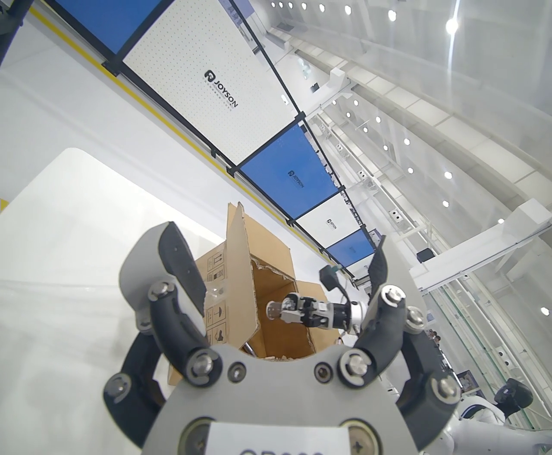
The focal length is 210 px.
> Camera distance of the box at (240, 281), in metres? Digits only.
0.3
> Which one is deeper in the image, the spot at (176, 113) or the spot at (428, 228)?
spot at (428, 228)
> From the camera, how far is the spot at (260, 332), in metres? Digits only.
0.6
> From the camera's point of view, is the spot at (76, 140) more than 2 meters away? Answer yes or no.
No
